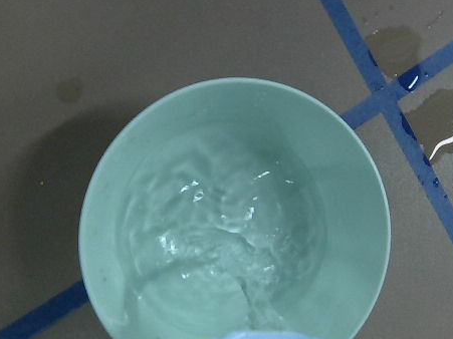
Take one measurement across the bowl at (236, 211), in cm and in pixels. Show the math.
Real span ≈ 11.8 cm
Edges: (79, 243), (385, 195)
Span in pixels = sqrt((385 - 79)^2 + (243 - 195)^2) = 310 px
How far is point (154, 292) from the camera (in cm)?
20.4
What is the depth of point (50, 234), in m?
0.203
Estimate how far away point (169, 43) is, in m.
0.210
